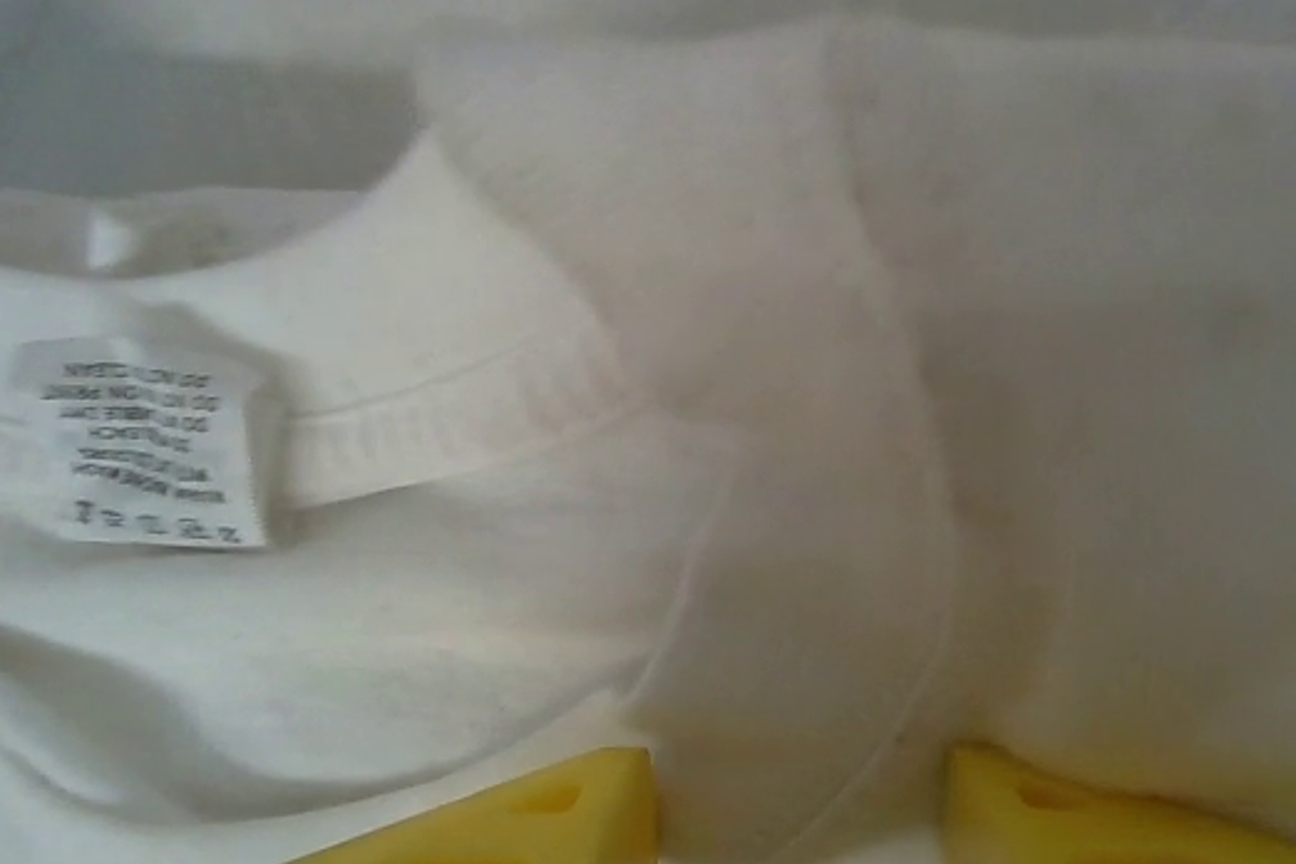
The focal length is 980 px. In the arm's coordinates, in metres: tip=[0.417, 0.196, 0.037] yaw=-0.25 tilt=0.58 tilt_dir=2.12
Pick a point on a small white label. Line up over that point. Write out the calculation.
Small white label: at (155, 440)
Where the gripper would land: (805, 791)
Error right in the picture ≈ -0.071 m
Error up in the picture ≈ 0.035 m
Picture right, in the arm's axes = (cos(yaw), sin(yaw)) = (cos(-0.25), sin(-0.25)) = (0.969, -0.247)
Picture up, in the arm's axes = (-sin(yaw), cos(yaw)) = (0.247, 0.969)
Move = error right × picture right + error up × picture up = -0.071 × (0.969, -0.247) + 0.035 × (0.247, 0.969) = (-0.060, 0.051) m
New position = tip + move = (0.417, 0.196) + (-0.060, 0.051) = (0.357, 0.247) m
Distance to move = √((-0.060)² + 0.051²) = 0.079 m
Lined up before moving (within 0.02 m)? 0.079 ≥ 0.02, so no
